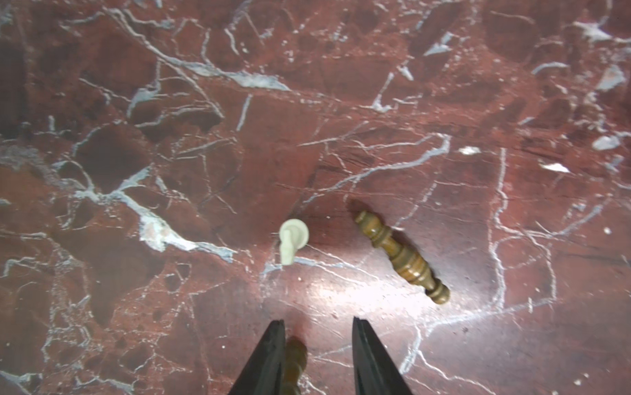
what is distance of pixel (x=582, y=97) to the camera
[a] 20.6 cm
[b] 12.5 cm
b
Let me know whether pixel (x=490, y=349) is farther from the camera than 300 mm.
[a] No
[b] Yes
a
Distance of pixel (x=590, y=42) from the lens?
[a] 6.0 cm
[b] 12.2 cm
b
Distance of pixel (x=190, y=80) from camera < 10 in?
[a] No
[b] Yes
b
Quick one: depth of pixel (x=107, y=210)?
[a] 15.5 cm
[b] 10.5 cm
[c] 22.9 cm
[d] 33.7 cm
a
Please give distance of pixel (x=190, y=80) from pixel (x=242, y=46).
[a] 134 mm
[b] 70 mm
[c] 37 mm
c
